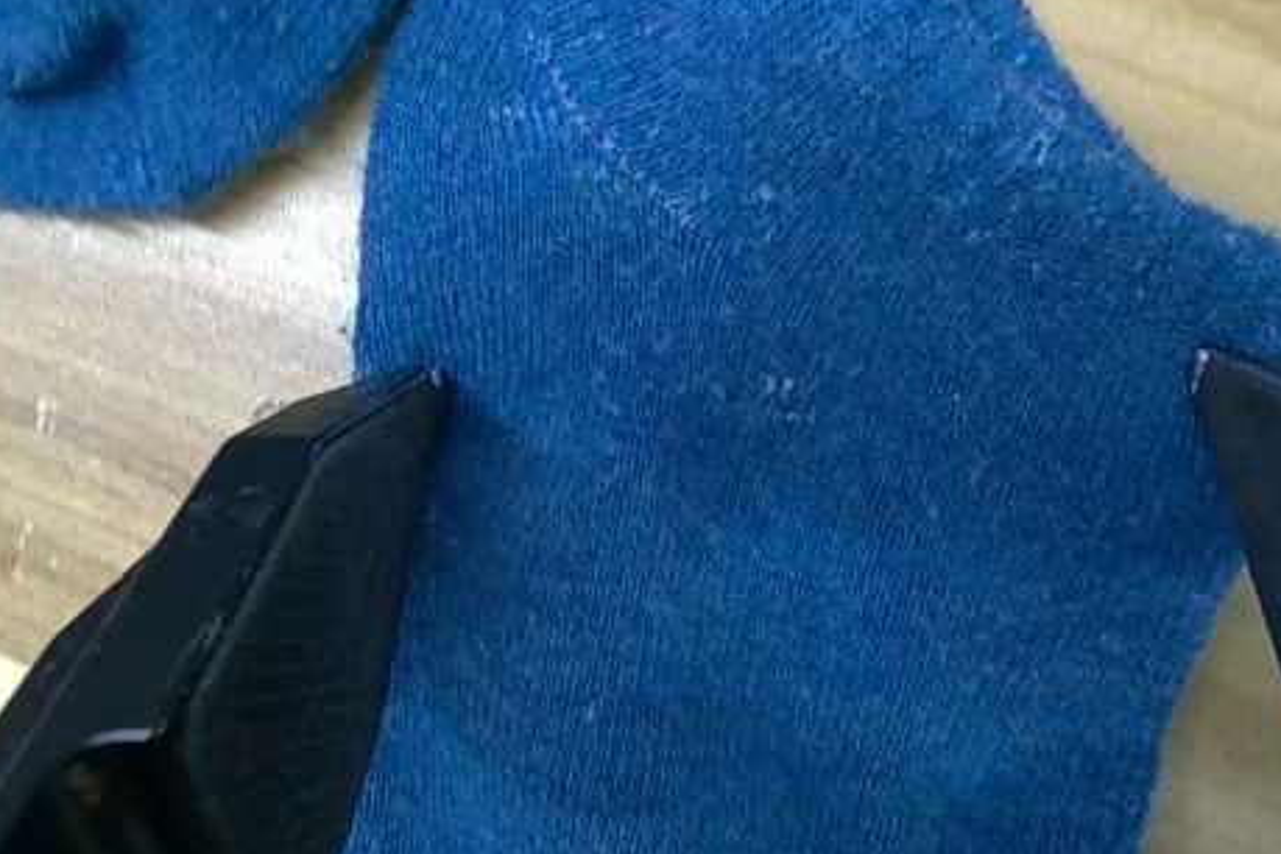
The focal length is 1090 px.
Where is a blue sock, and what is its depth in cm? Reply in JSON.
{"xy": [827, 559], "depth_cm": 10.1}
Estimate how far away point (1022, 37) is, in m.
0.109
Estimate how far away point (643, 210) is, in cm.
9.8
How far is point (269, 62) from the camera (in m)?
0.105
